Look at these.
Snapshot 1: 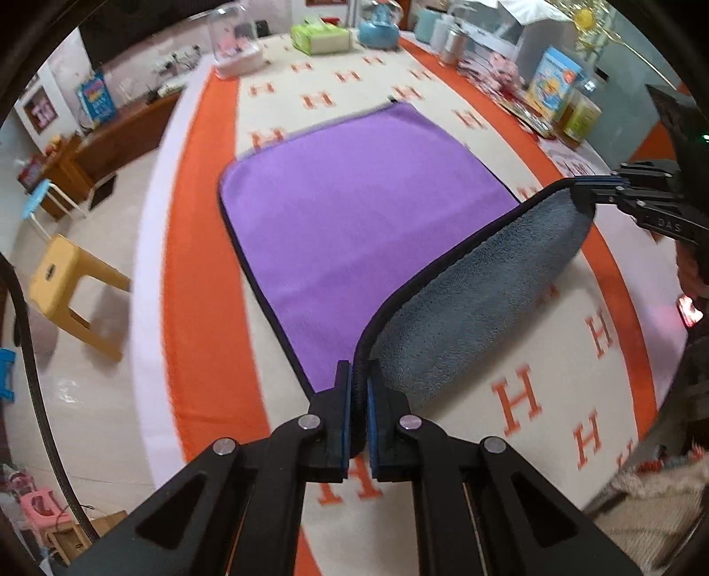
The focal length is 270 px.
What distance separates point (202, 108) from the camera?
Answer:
32.0 cm, roughly.
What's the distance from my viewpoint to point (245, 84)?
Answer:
34.9 cm, roughly.
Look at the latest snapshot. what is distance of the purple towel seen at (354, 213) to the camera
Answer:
I'd say 23.5 cm.
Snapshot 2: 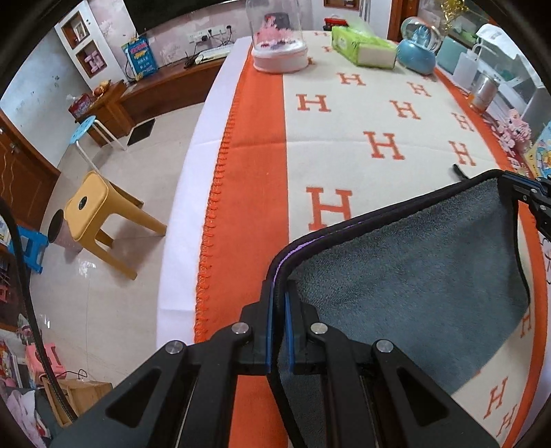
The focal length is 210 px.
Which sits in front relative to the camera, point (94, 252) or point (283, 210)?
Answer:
The closer one is point (283, 210).
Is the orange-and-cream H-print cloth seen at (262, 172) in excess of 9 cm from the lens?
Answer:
Yes
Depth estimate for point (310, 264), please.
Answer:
About 16.1 cm.
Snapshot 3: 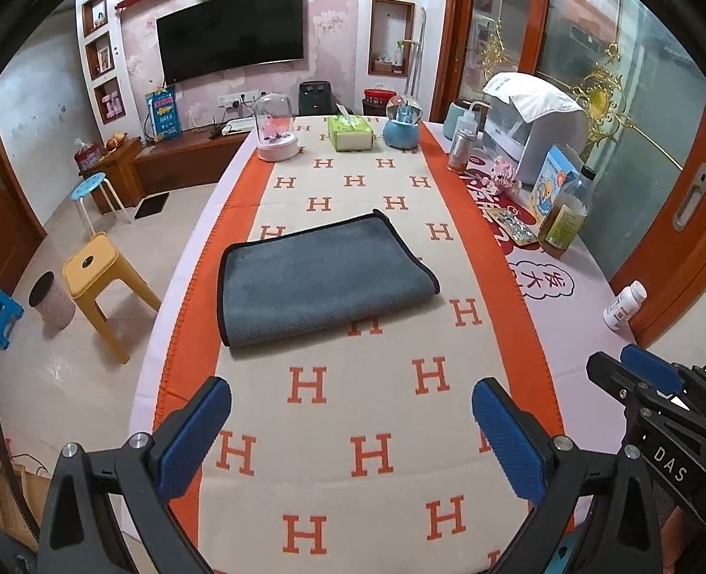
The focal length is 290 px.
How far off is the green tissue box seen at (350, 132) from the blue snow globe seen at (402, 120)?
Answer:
About 15.2 cm, straight-line.
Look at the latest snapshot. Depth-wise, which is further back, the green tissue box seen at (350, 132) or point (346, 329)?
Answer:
the green tissue box seen at (350, 132)
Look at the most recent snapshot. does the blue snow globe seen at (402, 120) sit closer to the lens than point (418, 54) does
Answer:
Yes
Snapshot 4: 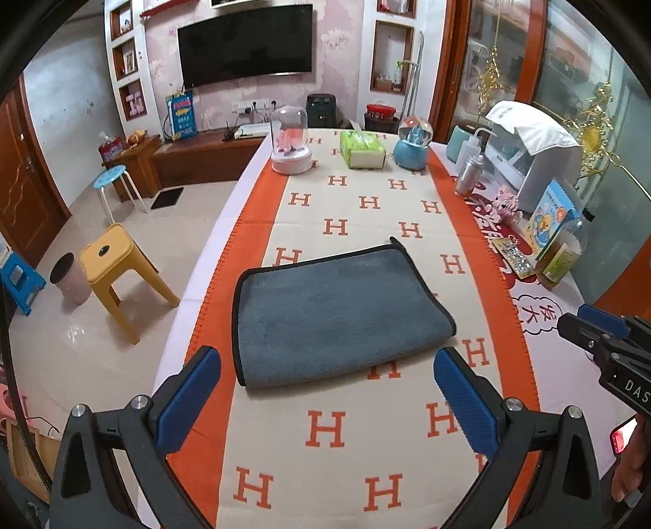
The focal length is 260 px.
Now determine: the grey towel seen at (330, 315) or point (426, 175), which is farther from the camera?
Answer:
Point (426, 175) is more distant.
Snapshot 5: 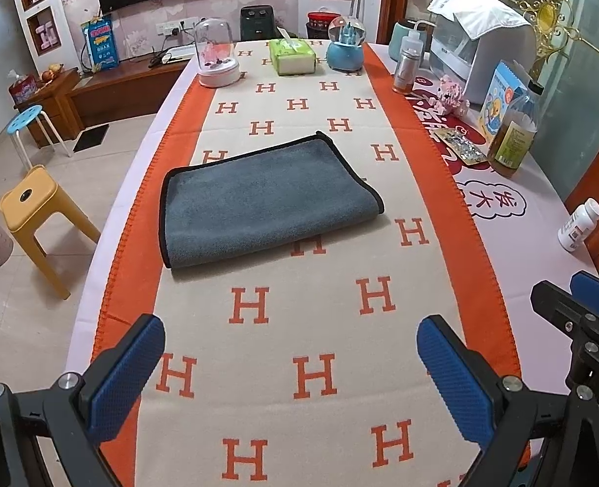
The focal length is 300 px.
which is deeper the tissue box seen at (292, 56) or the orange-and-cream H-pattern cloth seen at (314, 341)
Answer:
The tissue box, I'd say.
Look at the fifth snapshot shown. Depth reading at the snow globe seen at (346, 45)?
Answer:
I'd estimate 65.2 cm.
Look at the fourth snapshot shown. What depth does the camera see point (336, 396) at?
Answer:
Close to 28.3 cm.
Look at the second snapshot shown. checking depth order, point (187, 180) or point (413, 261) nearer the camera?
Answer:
That would be point (413, 261).
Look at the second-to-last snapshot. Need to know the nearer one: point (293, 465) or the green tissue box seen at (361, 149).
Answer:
That would be point (293, 465).
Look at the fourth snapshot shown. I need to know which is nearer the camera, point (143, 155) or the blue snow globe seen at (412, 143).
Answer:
It's the blue snow globe seen at (412, 143).
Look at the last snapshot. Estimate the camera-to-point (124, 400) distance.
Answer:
Somewhere near 7.3 cm.
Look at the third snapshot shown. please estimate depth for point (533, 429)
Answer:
Roughly 7.0 cm.
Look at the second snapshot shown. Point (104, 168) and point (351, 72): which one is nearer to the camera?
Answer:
Point (351, 72), by the look of it.
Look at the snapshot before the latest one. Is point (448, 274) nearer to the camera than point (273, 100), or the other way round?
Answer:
Should be point (448, 274).
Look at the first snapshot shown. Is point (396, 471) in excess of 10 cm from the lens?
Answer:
No
